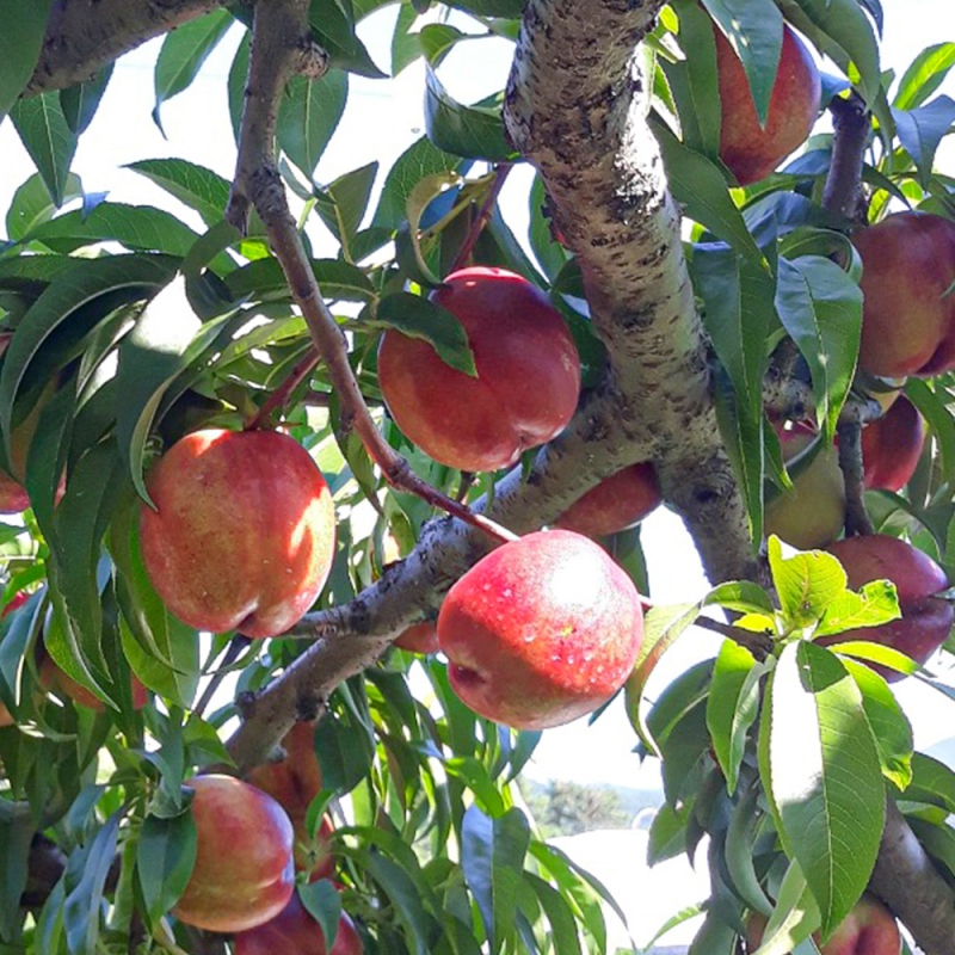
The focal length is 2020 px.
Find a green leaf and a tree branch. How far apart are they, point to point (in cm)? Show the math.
Green leaf: at (821, 775), depth ≈ 66.7 cm
Tree branch: at (432, 572), depth ≈ 87.7 cm
Difference in the image plane ≈ 14.5 cm
Depth difference = 87.7 - 66.7 = 21.0 cm
Straight-line distance = sqrt(difference in the image plane^2 + depth difference^2) = sqrt(14.5^2 + 21.0^2) = 25.5 cm
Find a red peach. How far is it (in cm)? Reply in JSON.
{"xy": [238, 530], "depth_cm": 72.5}
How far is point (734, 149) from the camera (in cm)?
82.3
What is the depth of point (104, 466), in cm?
72.7
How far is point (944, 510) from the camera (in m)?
0.998
